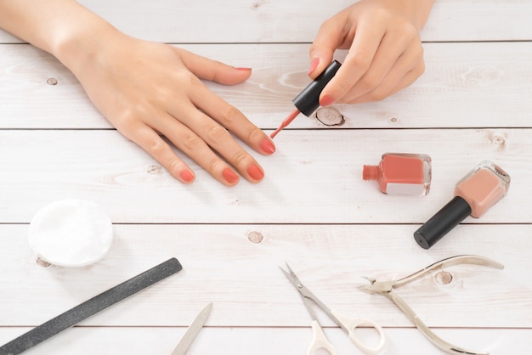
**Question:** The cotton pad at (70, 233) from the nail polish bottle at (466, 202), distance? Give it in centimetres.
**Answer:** Approx. 26.6 centimetres

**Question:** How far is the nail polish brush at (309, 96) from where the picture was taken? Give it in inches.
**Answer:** Approx. 24.8 inches

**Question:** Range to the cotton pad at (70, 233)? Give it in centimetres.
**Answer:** Approx. 60.7 centimetres

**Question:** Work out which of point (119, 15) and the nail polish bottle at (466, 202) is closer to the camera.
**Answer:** The nail polish bottle at (466, 202)

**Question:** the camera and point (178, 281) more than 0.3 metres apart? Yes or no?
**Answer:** Yes

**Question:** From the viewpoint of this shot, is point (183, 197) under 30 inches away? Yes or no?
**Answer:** Yes

